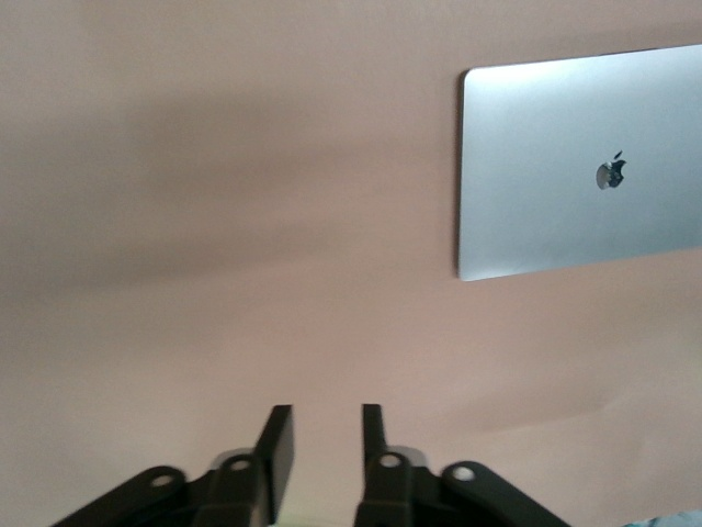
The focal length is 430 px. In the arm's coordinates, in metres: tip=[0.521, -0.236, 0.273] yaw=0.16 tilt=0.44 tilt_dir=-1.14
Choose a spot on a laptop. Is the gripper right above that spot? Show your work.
Laptop: pixel (581, 153)
Spot straight below the gripper: (306, 194)
Offset right in the picture ≈ 0.272 m
Offset up in the picture ≈ 0.027 m
Picture right, in the arm's axes = (cos(yaw), sin(yaw)) = (cos(0.16), sin(0.16)) = (0.987, 0.159)
Picture up, in the arm's axes = (-sin(yaw), cos(yaw)) = (-0.159, 0.987)
Move = offset right × picture right + offset up × picture up = 0.272 × (0.987, 0.159) + 0.027 × (-0.159, 0.987) = (0.264, 0.070) m
Target = tip + move = (0.521, -0.236) + (0.264, 0.070) = (0.785, -0.166) m
Distance to move = √(0.264² + 0.070²) = 0.273 m
Lined up (within 0.02 m)? 0.273 ≥ 0.02, so no
